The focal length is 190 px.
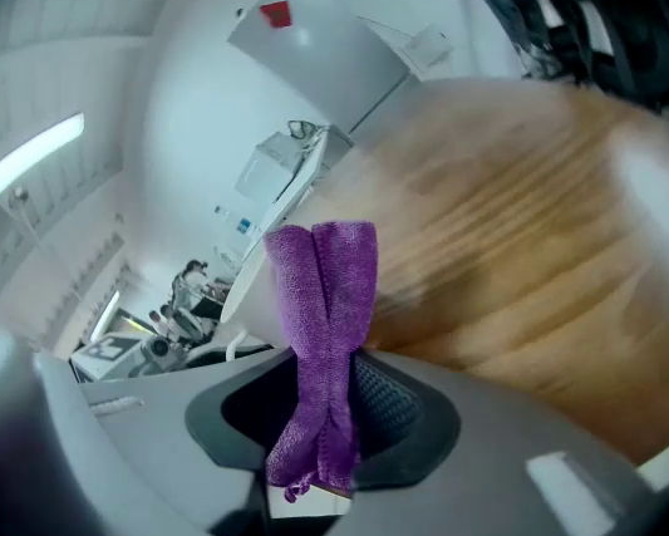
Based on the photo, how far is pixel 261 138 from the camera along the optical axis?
1.465 m

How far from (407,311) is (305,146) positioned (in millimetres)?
1509

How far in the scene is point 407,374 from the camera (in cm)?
7.0

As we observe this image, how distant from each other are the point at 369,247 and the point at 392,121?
404 mm

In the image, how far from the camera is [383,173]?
0.834ft

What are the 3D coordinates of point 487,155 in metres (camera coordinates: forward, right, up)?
(0.123, 0.135, 0.097)

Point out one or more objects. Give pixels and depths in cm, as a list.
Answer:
- purple cloth [326,305]: 9.7 cm

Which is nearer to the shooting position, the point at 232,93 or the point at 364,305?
the point at 364,305

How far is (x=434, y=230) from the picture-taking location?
0.464ft

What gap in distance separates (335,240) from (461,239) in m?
0.093

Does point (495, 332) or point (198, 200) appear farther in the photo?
point (198, 200)

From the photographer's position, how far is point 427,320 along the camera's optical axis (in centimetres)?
11.5

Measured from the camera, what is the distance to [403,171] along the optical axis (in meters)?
0.216

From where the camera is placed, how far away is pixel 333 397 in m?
0.095

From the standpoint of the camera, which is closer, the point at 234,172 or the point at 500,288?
the point at 500,288

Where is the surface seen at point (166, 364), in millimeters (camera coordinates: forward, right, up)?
(138, -165, -98)

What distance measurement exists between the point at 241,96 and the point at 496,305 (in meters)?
2.048

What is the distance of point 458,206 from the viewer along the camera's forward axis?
5.19 inches
